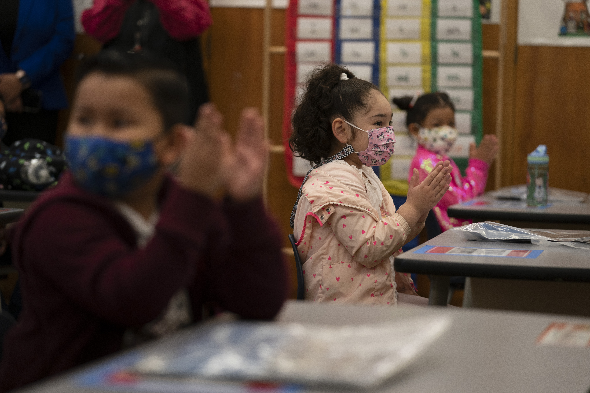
Give me the width of the pink unicorn face mask seen at column 377, row 146, please. Tell me briefly. Answer: About 0.13 metres, judging by the image.
I need the actual distance from the blue patterned face mask seen at column 110, row 164 to the pink unicorn face mask seen at column 377, row 146, not the on-screen one. Answer in a sentence. Answer: That's roughly 0.93 metres.
